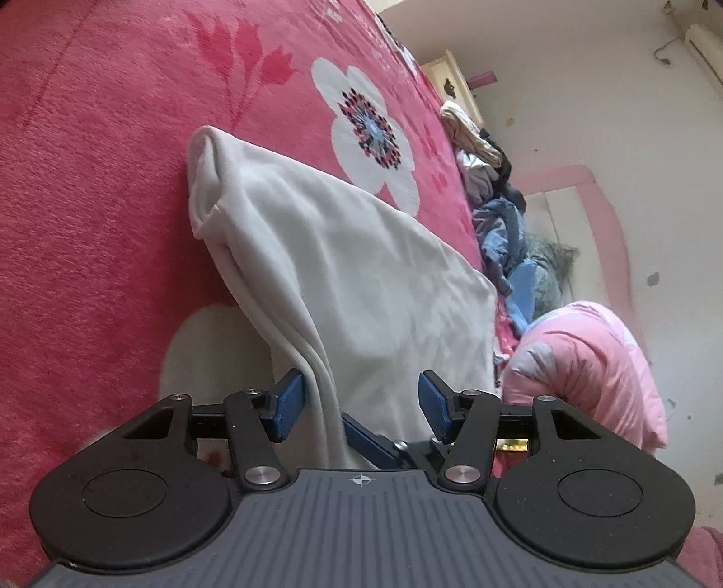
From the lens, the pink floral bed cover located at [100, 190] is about 11.3 centimeters away.
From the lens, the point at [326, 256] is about 21.8 centimeters away.
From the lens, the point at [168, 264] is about 14.4 centimeters away.
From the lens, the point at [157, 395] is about 12.8 centimeters away.
